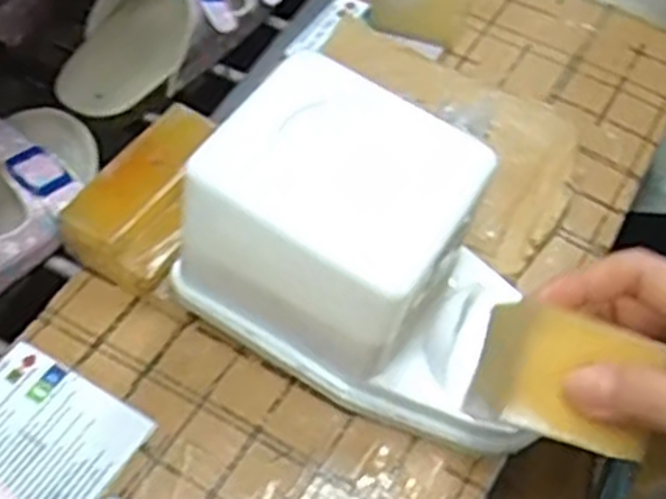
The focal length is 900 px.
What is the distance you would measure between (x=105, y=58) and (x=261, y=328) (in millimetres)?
285

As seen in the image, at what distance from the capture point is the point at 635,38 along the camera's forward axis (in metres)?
0.606

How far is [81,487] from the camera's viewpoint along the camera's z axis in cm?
40.1

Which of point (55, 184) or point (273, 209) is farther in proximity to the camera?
point (55, 184)

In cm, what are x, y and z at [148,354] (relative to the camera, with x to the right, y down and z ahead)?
(-9.1, 5.2, 44.3)

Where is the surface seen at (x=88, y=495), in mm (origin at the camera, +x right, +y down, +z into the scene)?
(-109, 109, 398)

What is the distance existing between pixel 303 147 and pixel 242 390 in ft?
0.416

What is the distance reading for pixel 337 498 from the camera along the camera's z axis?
0.406 meters

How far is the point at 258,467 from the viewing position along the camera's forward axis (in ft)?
1.352

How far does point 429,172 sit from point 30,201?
24.9 cm

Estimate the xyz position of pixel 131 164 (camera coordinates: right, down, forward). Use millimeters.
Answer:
(-106, -45, 472)

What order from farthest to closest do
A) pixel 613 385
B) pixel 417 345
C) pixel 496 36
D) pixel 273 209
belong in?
1. pixel 496 36
2. pixel 417 345
3. pixel 273 209
4. pixel 613 385

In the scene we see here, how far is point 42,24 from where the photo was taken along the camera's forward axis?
0.668 m

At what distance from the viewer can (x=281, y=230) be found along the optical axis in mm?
356

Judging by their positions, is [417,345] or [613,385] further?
[417,345]

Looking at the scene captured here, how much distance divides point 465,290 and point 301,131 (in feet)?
0.366

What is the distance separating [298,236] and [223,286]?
0.072 m

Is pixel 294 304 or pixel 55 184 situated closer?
pixel 294 304

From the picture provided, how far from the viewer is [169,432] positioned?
1.376 feet

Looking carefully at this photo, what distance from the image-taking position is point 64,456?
410mm

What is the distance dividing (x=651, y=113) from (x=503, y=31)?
0.110 meters

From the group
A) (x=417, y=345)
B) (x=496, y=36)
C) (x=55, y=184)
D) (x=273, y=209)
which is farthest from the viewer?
(x=496, y=36)

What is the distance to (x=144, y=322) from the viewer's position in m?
0.453
